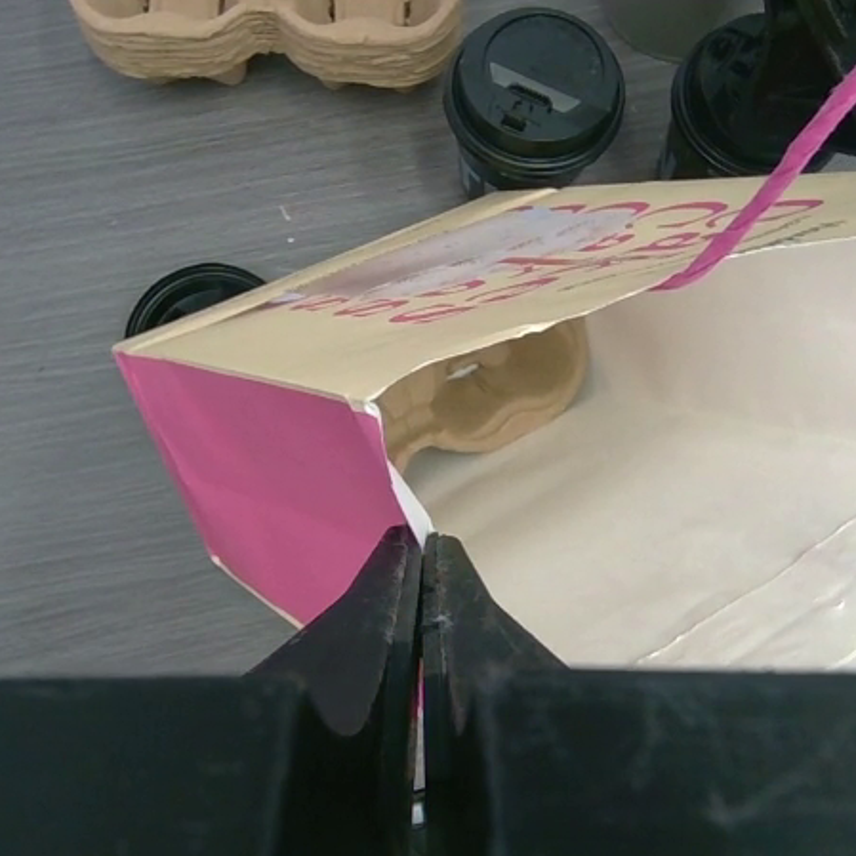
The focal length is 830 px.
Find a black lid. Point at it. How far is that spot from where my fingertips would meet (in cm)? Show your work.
Where the fingertips would meet: pixel (418, 550), depth ≈ 14.9 cm
Black lid: pixel (536, 75), depth ≈ 40.1 cm
Ahead = object depth − fingertip depth = 40.1 − 14.9 = 25.2 cm
Right of the fingertips ≈ 5.3 cm
Down from the fingertips ≈ -20.1 cm
Distance = √(ahead² + right² + down²) = √(25.2² + 5.3² + (-20.1)²) = 32.7 cm
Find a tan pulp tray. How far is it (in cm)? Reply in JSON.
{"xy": [374, 37], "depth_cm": 43.3}
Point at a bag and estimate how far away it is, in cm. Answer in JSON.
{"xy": [816, 454], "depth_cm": 28.3}
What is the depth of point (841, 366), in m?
0.275
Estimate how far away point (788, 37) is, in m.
0.321
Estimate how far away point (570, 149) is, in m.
0.397
